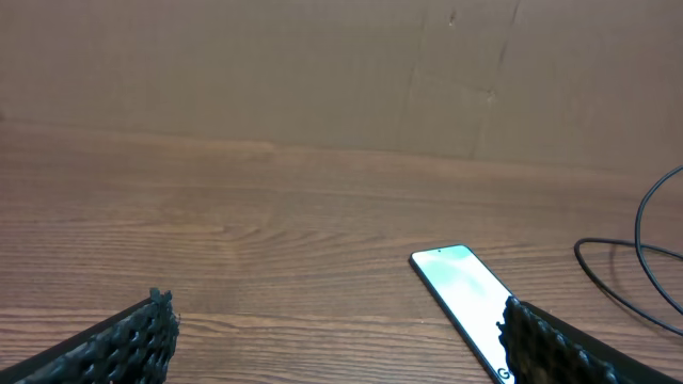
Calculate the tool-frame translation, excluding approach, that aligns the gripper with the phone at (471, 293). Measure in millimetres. 124 mm right / 162 mm down
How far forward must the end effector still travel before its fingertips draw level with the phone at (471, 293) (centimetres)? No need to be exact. 19 cm
